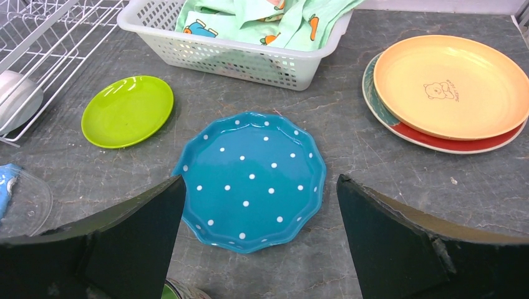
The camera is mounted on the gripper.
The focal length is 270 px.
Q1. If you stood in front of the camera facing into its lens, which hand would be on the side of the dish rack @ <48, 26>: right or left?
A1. Right.

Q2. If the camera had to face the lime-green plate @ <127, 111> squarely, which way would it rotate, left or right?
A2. Left.

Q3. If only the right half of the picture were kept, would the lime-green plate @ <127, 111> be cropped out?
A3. Yes.

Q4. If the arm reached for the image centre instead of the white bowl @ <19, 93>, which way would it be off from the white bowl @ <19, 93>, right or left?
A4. Right.

